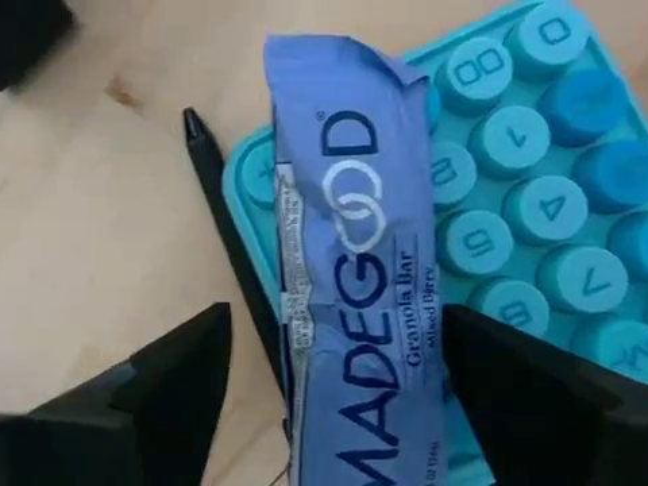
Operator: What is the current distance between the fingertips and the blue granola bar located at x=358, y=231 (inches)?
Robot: Approximately 1.1 inches.
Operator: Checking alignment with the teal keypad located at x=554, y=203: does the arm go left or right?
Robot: It's right for the teal keypad located at x=554, y=203.
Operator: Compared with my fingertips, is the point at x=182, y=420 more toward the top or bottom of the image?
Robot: The point at x=182, y=420 is nearer the bottom of the image than the fingertips.
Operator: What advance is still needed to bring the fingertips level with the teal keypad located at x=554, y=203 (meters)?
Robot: 0.007 meters or so.
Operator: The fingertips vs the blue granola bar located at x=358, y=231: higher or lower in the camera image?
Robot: The fingertips are lower in the camera image.
